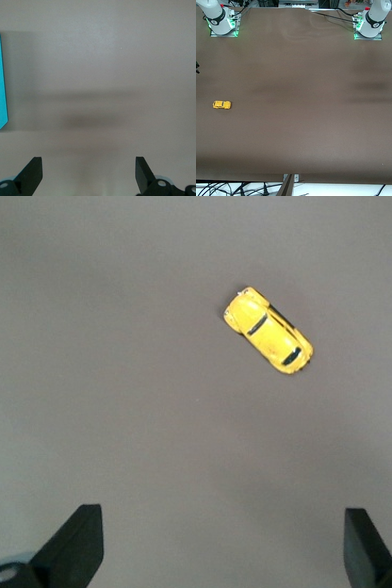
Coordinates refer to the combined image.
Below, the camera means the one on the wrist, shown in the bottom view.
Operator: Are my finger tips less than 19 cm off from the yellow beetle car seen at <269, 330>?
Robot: No.
